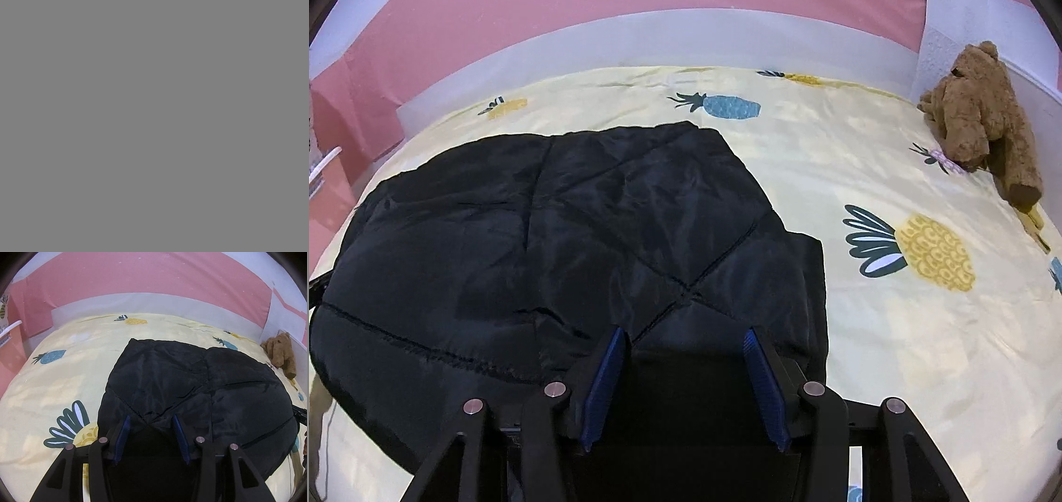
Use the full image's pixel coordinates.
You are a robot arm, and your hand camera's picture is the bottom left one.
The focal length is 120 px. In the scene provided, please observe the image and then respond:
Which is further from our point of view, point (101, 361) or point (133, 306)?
point (133, 306)

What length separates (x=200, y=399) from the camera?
14.2cm

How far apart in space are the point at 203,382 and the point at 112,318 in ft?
1.960

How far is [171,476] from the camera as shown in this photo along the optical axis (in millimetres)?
86

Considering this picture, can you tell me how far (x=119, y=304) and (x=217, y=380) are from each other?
66.4 cm

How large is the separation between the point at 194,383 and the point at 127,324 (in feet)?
1.568

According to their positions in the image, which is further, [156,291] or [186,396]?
[156,291]

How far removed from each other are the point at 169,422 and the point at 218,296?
0.831 m

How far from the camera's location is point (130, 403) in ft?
0.452

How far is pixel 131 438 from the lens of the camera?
11.4 centimetres

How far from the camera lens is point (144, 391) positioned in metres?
0.148

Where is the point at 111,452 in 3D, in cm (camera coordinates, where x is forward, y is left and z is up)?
(6.5, 2.6, -4.2)

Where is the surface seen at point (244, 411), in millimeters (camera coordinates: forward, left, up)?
(126, -128, -34)

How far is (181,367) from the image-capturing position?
17.3 centimetres

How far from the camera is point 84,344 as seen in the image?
33.8cm

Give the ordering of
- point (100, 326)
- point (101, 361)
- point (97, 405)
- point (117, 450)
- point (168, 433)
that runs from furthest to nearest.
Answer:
point (100, 326)
point (101, 361)
point (97, 405)
point (168, 433)
point (117, 450)

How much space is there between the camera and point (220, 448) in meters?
0.064
